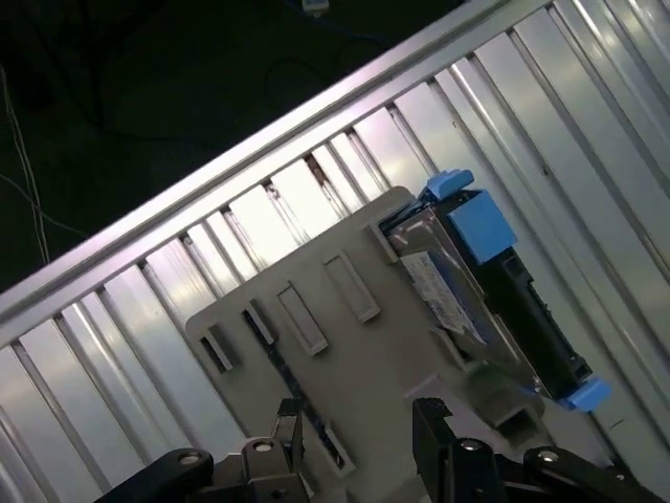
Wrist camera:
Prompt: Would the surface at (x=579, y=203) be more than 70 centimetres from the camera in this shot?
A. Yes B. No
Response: B.

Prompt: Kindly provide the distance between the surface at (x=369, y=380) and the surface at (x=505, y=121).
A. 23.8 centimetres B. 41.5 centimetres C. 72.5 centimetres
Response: A.

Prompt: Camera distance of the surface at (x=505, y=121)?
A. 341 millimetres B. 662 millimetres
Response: A.

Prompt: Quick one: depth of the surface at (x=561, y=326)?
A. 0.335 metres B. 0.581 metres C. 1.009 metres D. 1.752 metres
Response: A.

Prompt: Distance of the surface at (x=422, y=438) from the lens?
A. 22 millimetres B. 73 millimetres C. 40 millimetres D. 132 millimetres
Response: D.

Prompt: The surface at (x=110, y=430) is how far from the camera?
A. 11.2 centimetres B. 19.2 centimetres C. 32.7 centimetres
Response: C.

